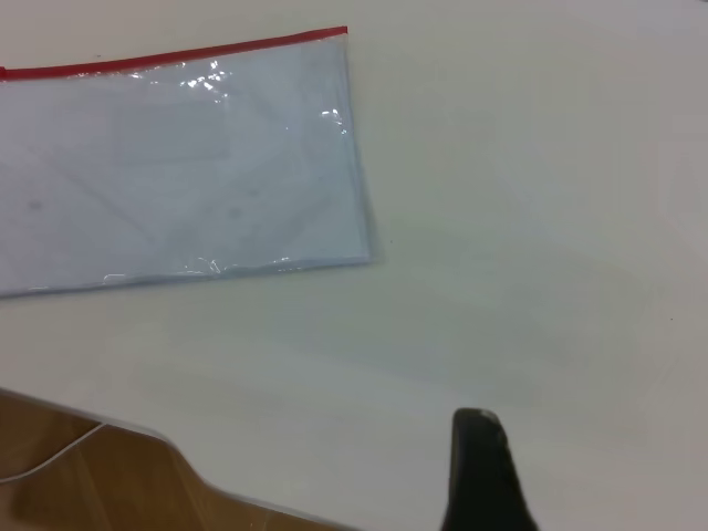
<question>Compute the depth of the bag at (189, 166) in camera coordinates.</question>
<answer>The camera is 55.7 centimeters from the bag at (189, 166).</answer>
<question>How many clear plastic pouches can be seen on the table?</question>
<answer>There is one clear plastic pouch.</answer>
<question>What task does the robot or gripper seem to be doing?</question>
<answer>Possibly handling a zip pouch</answer>
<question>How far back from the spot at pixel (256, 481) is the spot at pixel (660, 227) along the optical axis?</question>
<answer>by 10.2 centimeters</answer>
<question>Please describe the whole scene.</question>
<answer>A clear plastic pouch with a red zip edge lies on a pale tabletop, running off the left side of the view. A brown wood-look surface and a thin pale cord show past the table's edge at the lower left. A dark, finger-like shape reaches in from the bottom, likely part of the gripper.</answer>
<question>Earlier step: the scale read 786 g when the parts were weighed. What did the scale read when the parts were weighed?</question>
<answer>The scale read 786 g.</answer>
